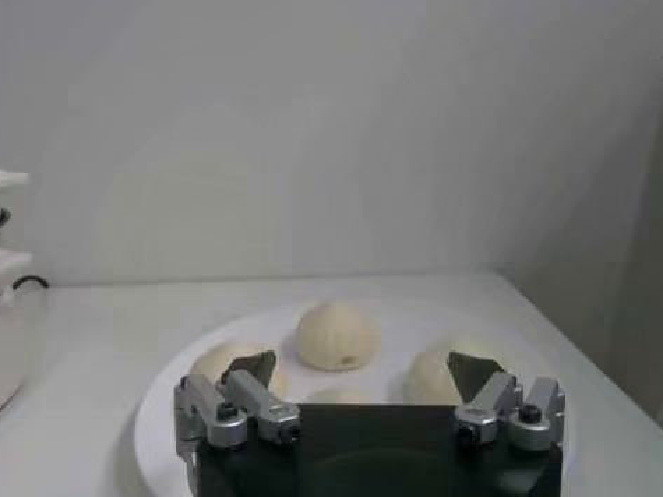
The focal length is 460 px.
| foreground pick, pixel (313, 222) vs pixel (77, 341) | pixel (77, 341) |
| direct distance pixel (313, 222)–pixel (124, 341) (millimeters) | 276 |
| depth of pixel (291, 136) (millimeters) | 598 |
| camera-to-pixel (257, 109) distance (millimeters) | 590 |
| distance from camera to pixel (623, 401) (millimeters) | 352 |
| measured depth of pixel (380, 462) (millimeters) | 134 |
